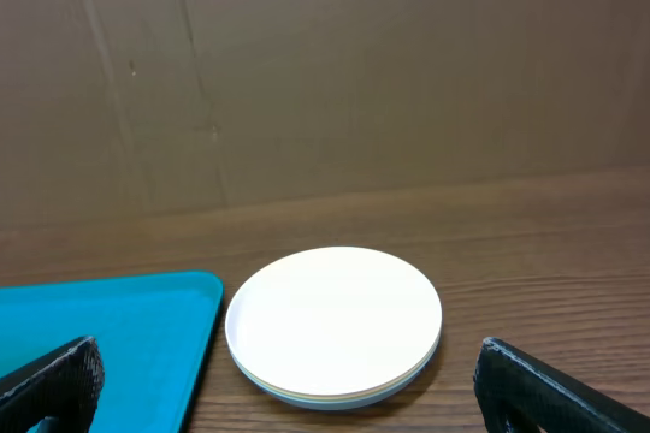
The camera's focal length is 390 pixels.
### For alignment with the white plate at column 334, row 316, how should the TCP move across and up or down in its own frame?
Right 0.042 m / down 0.163 m.

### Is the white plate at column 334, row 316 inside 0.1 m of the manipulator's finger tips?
No.

